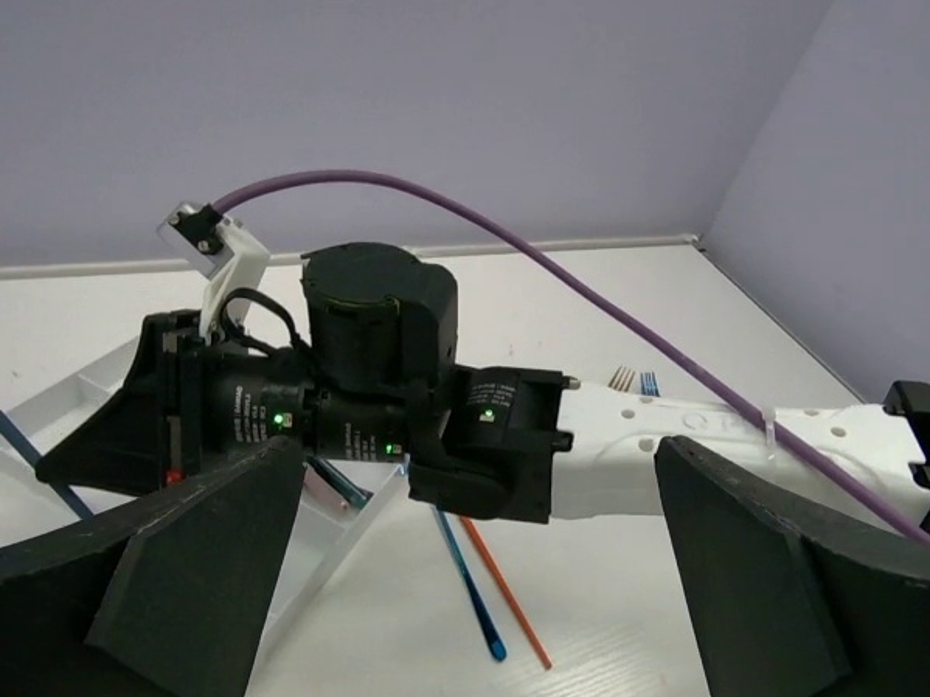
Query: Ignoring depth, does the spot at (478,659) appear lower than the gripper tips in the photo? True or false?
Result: True
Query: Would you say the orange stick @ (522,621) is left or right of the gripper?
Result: right
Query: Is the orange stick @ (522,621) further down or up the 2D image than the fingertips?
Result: Down
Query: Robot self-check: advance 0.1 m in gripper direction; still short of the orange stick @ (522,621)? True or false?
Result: False
